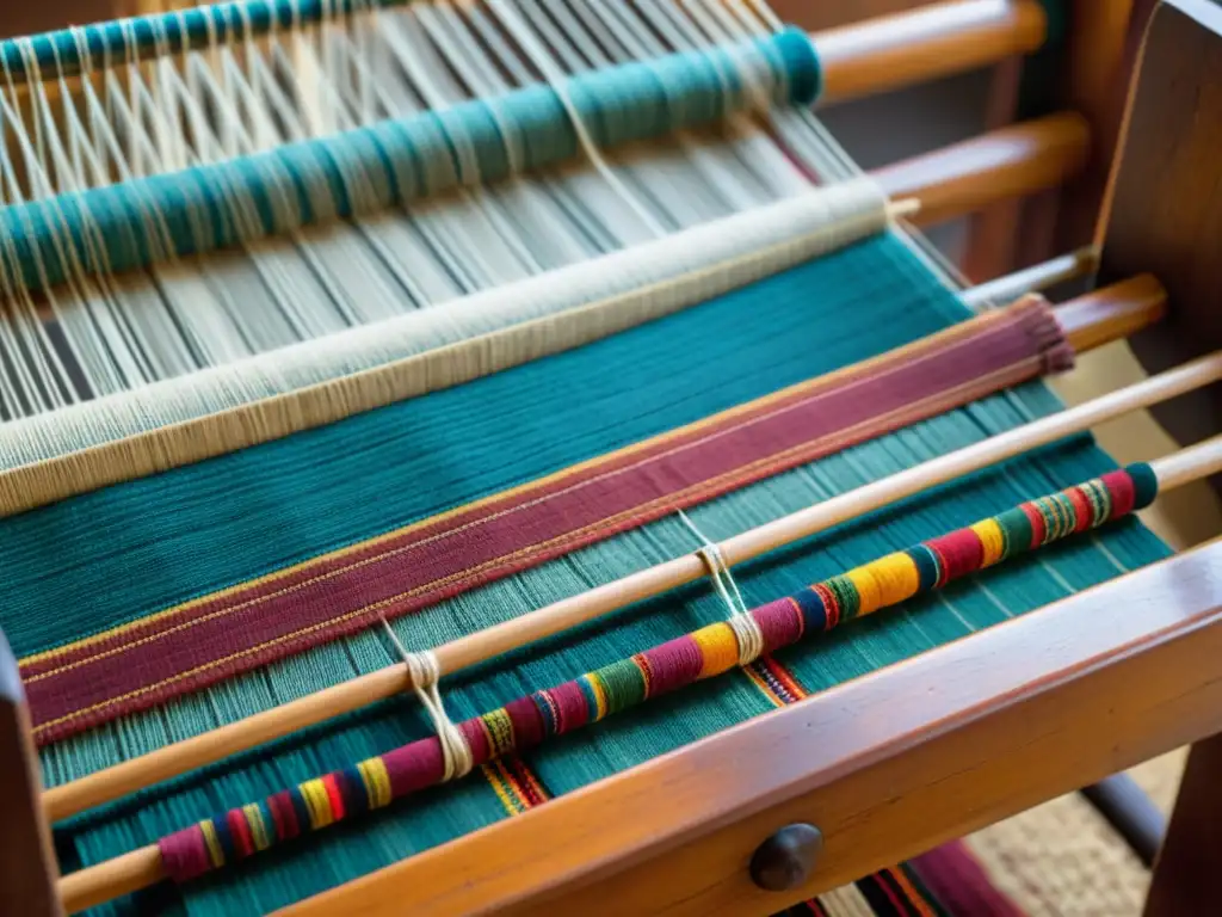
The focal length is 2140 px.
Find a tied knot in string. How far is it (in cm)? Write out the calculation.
Position in the image: (436, 708)
Opposite edges: (384, 616), (466, 775)
Size in pixels = sqrt((466 - 384)^2 + (775 - 616)^2) = 179 px
Real size: about 7.0 cm
Depth = focal length * real size / size in pixels = 2140 * 7.0 / 179 = 83.7 cm
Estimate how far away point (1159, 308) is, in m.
1.058
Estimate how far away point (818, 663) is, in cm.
87.9
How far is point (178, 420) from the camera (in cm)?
95.2
